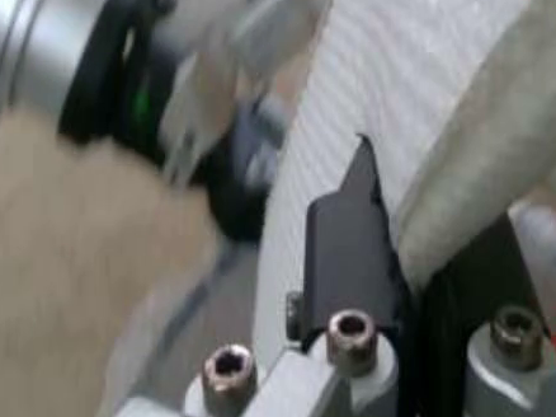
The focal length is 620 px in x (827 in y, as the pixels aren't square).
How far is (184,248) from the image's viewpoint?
94.3cm

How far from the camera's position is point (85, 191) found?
1091mm

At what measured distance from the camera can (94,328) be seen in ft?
2.89

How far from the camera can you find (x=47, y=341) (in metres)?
0.89

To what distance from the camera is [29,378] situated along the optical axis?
0.85 meters

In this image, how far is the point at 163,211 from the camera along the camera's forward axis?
1.01 m

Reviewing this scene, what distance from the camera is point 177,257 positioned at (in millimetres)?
934

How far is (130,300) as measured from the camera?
900mm

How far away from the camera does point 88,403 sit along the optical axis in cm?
80.4
